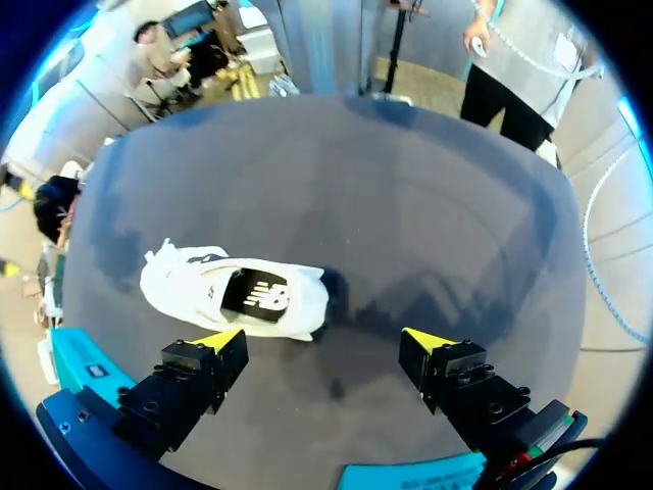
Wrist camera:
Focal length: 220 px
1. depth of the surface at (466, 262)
26.5 centimeters
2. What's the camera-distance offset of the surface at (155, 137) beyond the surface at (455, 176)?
8.3 centimeters
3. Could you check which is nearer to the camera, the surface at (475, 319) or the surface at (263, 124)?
the surface at (475, 319)
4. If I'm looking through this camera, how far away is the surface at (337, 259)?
28.0 centimeters
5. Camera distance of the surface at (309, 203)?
30.0 centimeters
